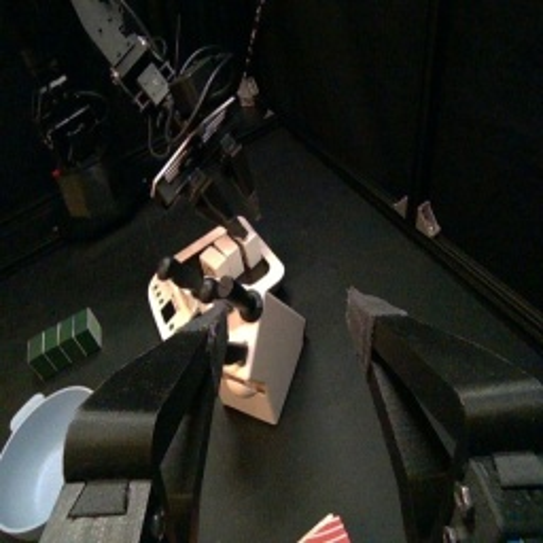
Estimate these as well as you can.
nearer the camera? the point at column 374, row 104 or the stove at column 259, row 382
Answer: stove at column 259, row 382
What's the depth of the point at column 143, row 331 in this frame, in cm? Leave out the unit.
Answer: 51.1
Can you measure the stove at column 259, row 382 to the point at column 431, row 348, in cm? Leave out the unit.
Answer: 25.4
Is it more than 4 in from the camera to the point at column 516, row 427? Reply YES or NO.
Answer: NO
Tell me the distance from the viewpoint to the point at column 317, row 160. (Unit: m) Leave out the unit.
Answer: 0.705
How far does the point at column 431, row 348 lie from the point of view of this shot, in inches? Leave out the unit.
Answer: 3.6
